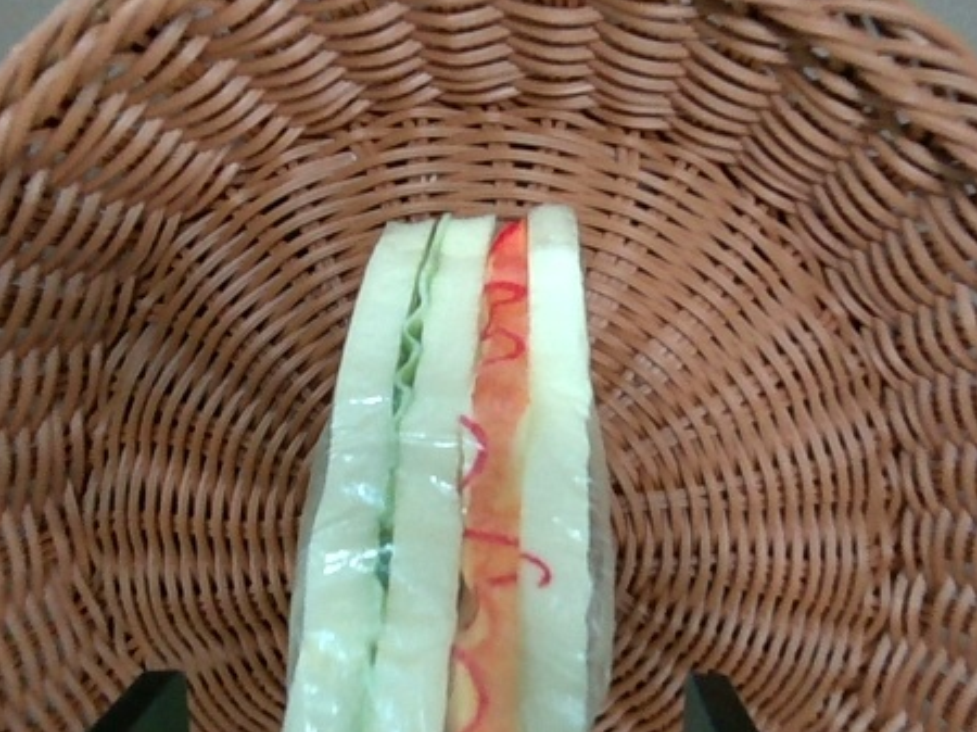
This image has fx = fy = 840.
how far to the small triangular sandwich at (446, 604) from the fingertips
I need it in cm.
3.4

